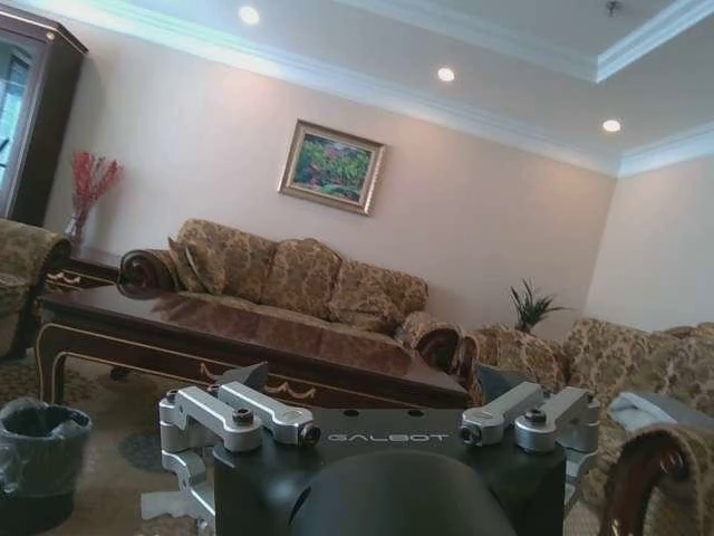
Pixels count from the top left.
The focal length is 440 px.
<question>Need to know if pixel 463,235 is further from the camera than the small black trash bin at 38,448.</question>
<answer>yes</answer>
